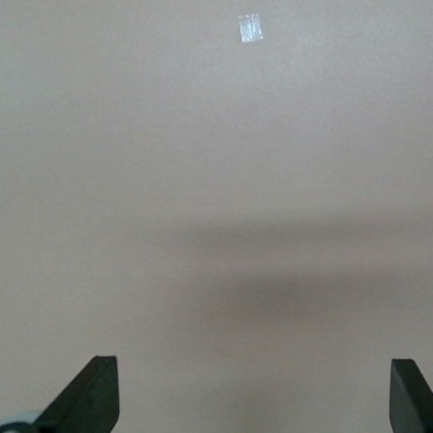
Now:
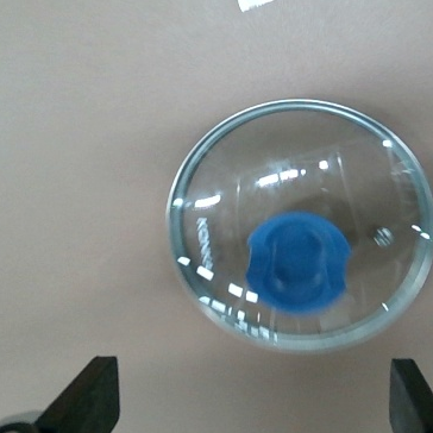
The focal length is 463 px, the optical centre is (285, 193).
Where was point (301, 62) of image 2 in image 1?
[265, 72]
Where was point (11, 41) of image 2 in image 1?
[127, 30]
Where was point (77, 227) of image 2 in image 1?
[130, 133]
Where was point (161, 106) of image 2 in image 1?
[192, 78]
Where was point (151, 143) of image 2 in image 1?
[183, 96]
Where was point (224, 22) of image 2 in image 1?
[233, 45]
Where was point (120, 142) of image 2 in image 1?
[167, 92]
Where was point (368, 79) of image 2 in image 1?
[295, 87]
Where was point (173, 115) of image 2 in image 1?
[197, 84]
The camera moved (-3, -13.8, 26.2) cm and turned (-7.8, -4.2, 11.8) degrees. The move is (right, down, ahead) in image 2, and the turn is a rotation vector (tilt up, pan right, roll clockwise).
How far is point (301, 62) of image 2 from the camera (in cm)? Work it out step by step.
Same point in image 1: (265, 72)
Lens distortion: small
Without the rotation = (265, 72) rotated by (7.8, 4.2, -11.8) degrees = (267, 6)
Parallax in y = 6 - 62 = -56 px
Pixels from centre = 6 - 193 = -187 px
Depth = (focal length · move down - pixels from centre · move ahead) / parallax = (463 · (-13.8) - (-187) · 26.2) / (-56) = (-6389.4 - (-4899.4)) / (-56) = -1490 / (-56) = 26.6 cm
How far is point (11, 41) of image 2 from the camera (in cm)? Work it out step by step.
Same point in image 1: (127, 30)
Lens distortion: small
Without the rotation = (127, 30) rotated by (7.8, 4.2, -11.8) degrees = (119, -5)
Parallax in x = 119 - 11 = 108 px
Pixels from centre = 119 - 285 = -166 px
Depth = (focal length · move right - pixels from centre · move ahead) / parallax = (463 · (-3) - (-166) · 26.2) / 108 = (-1389 - (-4349.2)) / 108 = 2960.2 / 108 = 27.4 cm
